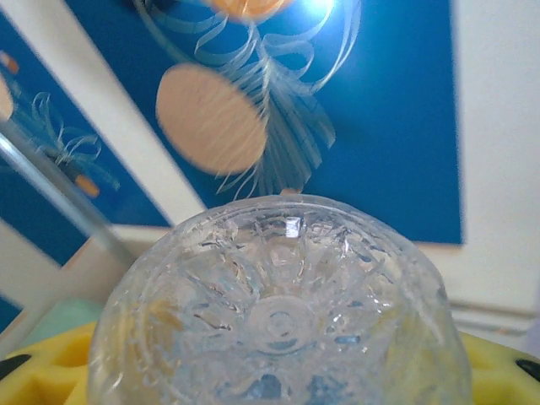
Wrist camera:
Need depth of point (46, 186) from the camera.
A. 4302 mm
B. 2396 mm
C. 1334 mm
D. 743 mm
D.
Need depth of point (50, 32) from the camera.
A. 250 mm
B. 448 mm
B.
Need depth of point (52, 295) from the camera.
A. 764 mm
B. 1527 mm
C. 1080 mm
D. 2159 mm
A.
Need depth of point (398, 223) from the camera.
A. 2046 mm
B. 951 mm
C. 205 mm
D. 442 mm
D.
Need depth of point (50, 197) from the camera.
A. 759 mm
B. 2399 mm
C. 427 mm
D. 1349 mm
A.
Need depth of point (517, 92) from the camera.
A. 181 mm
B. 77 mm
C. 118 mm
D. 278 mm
D.
